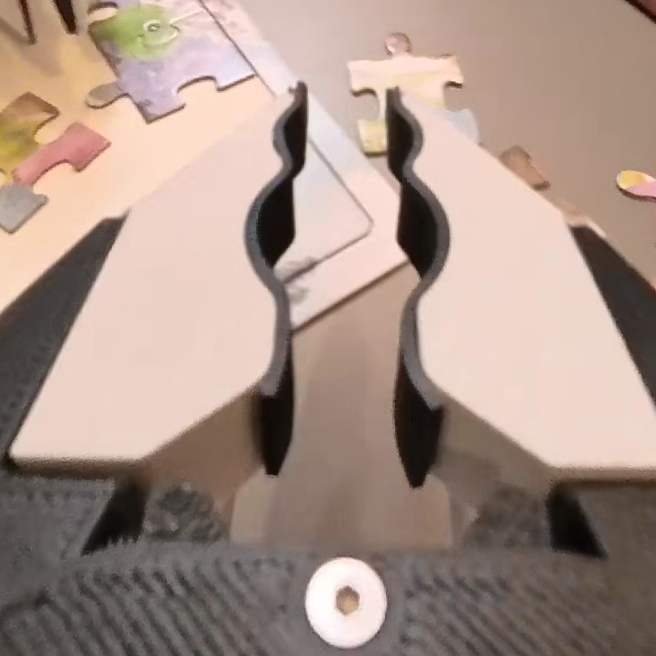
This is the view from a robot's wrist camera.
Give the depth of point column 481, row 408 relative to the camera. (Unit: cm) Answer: 7.3
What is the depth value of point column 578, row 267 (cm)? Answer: 8.6
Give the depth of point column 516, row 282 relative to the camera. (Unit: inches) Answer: 3.3
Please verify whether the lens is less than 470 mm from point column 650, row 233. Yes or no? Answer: Yes
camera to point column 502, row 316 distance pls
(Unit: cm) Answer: 8.1
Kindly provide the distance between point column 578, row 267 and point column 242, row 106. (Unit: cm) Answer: 18.5
